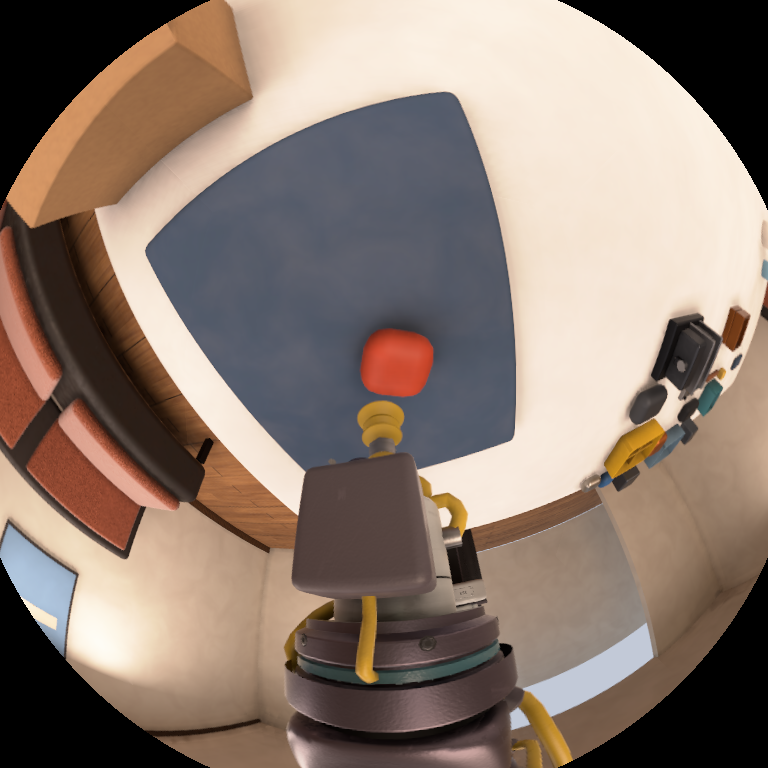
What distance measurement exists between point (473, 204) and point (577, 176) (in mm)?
110

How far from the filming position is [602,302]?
172 millimetres

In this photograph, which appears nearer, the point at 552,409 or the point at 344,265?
the point at 344,265

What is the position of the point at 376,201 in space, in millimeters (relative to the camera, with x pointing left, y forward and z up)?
(4, 117, 102)

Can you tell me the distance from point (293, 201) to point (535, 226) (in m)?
0.165

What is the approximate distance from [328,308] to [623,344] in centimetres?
32.0

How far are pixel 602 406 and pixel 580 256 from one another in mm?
229

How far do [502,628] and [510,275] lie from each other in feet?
15.251

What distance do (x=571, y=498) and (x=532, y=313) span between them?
3641 mm

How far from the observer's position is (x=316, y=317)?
15.9 centimetres

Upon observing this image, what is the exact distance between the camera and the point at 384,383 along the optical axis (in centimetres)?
15.7

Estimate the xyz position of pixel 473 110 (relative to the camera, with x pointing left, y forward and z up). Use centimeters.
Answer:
(-5.8, 8.7, 17.6)

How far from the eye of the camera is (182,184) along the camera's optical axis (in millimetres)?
99

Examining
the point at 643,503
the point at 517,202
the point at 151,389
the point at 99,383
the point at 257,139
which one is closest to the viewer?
the point at 257,139

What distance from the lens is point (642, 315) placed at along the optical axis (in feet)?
0.582

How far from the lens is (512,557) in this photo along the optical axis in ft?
10.367

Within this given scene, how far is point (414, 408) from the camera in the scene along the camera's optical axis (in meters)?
0.213

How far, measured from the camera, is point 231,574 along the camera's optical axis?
1.934 m

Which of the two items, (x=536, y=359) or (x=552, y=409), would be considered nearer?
(x=536, y=359)

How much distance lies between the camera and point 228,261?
0.128m

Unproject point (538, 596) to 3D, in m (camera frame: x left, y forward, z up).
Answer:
(-2.434, 2.462, -3.348)

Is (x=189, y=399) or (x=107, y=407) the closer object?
(x=189, y=399)

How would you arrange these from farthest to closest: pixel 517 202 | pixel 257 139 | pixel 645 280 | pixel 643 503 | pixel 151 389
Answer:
1. pixel 643 503
2. pixel 151 389
3. pixel 645 280
4. pixel 517 202
5. pixel 257 139
